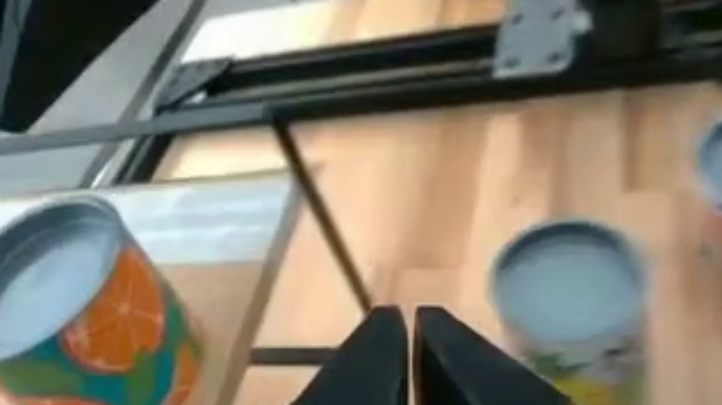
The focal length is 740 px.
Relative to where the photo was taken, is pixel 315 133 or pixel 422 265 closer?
pixel 422 265

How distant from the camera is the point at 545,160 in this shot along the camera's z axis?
478mm

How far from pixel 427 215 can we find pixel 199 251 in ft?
0.71

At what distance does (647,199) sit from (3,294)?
348 millimetres

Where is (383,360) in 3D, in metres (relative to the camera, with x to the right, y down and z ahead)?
(0.003, 0.018, 0.085)

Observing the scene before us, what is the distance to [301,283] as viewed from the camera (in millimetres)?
467

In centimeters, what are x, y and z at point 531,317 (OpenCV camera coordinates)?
(7.0, 4.8, 30.6)

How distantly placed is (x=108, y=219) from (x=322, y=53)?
41.4 centimetres

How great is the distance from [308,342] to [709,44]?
0.32 m

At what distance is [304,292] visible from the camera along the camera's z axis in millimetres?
461

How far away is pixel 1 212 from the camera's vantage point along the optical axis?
35.4cm

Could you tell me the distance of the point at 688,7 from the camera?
1.674ft

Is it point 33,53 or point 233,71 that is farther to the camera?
point 233,71

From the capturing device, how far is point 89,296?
8.05 inches

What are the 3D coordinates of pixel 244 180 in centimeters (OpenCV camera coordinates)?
(-4.9, -0.9, 31.1)

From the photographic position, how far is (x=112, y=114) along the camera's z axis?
2.51 m

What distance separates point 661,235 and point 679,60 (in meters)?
0.14

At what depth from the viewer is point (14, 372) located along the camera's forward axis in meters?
0.20

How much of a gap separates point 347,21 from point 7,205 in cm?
38.5

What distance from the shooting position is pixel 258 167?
1.859 ft

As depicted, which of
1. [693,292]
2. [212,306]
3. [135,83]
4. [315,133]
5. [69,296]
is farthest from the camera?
[135,83]

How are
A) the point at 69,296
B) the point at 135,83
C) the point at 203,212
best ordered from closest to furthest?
the point at 69,296 → the point at 203,212 → the point at 135,83
